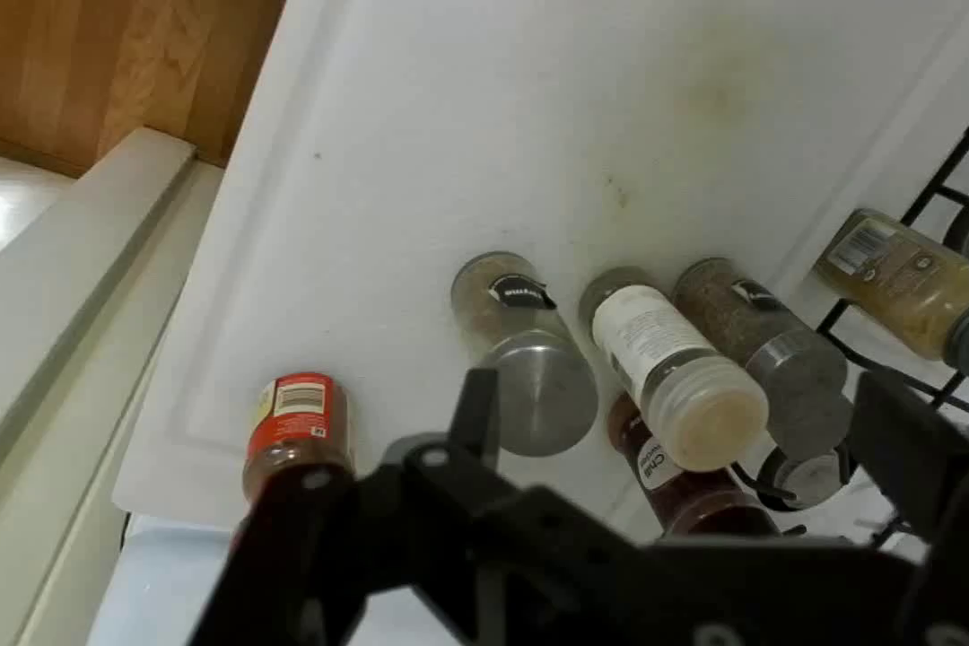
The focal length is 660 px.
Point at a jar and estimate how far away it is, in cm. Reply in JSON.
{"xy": [913, 283], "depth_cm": 34.4}
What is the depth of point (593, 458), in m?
0.39
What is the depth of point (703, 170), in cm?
31.3
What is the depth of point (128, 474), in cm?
31.5
